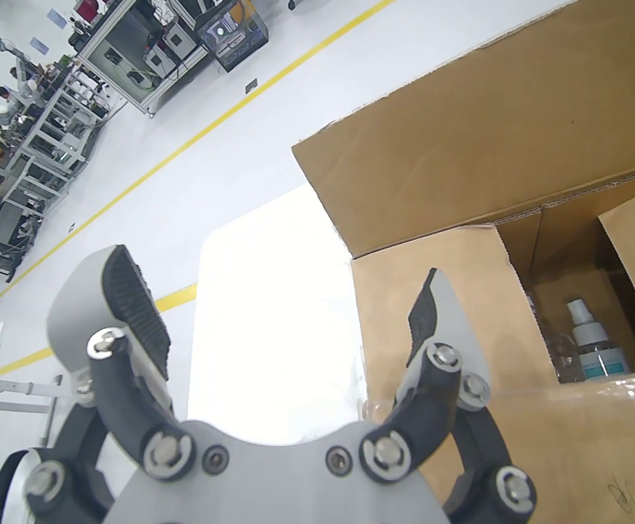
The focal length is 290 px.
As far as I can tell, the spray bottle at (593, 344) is 29cm from the camera.
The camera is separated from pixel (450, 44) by 140cm.
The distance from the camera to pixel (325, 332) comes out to 43cm.
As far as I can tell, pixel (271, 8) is 259cm from the camera.
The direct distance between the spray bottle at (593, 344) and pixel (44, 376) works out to 310cm.
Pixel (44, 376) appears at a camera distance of 200cm.
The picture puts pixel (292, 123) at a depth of 174cm.
